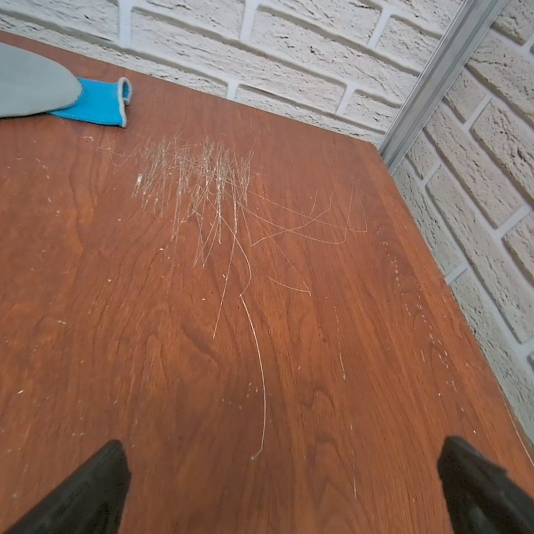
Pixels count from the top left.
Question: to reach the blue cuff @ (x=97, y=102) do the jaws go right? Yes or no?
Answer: No.

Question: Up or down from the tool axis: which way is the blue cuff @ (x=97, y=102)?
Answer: Up.

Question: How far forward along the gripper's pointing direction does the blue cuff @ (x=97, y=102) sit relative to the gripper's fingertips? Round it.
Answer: 0.31 m.

